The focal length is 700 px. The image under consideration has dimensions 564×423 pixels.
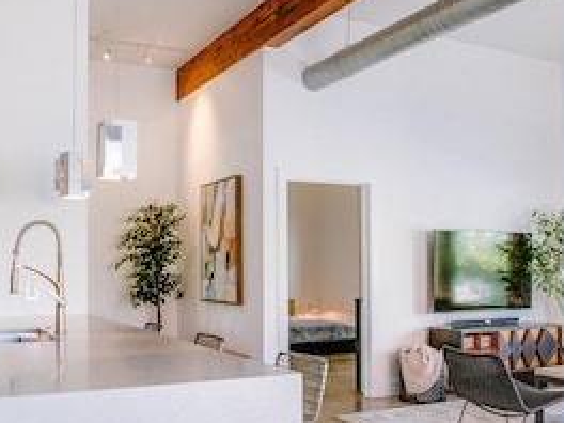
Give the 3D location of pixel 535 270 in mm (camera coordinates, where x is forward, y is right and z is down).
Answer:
(7719, 2789, 665)

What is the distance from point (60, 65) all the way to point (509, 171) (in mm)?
5039

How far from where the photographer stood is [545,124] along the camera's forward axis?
8274 mm

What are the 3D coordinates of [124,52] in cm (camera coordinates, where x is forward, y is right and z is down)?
(784, -173, -172)

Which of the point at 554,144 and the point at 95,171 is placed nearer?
the point at 95,171

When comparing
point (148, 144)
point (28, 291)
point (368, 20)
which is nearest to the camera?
point (28, 291)

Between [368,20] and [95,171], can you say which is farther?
[368,20]

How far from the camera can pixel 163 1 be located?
6408mm

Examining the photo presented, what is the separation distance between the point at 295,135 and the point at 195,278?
7.26ft

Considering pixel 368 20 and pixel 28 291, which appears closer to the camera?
pixel 28 291

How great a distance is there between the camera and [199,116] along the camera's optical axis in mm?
7899

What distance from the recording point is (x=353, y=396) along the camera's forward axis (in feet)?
22.1

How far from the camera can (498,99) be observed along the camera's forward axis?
7.91 m

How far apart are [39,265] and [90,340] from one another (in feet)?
6.48

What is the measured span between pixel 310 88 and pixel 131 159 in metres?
3.38

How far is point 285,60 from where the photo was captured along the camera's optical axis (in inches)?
266

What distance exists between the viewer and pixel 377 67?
7198mm

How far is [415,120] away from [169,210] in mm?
2856

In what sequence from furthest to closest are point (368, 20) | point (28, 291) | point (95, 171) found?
point (368, 20), point (28, 291), point (95, 171)

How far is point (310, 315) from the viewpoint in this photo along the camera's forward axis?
33.6 feet

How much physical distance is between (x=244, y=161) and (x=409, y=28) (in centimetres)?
204

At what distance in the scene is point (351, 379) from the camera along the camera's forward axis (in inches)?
304

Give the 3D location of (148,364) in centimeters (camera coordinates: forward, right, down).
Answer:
(234, -46, 52)
